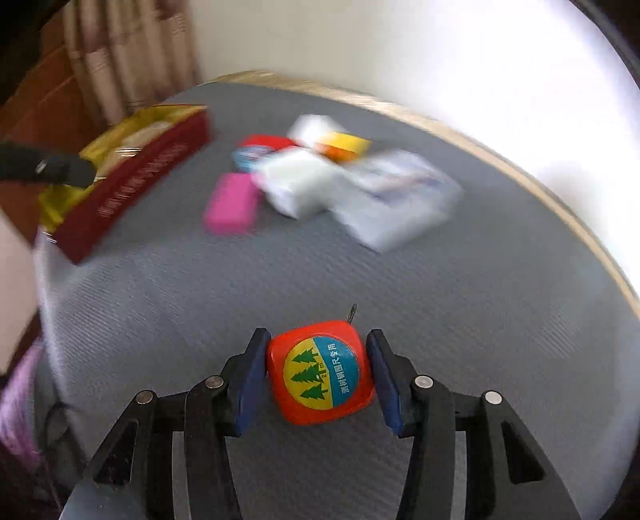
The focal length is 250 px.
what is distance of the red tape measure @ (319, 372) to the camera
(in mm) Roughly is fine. The depth is 95 mm.
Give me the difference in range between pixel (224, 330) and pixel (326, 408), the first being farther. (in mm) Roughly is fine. Something like 48 mm.
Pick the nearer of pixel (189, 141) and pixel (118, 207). Pixel (118, 207) is nearer the lens.
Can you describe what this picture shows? A black two-fingered gripper is around a small red item with a round tree-decorated label on a grey surface, with a blurry pile of small colourful things and an open box farther back.
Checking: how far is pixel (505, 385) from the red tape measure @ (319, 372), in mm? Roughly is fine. I'd say 138 mm.
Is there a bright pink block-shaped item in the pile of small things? Yes, a bright pink block-shaped item lies at the left side of the pile.
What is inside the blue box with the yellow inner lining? The box with the yellow lining is dark red on the outside, not blue, and it holds something pale that is too blurry to identify.
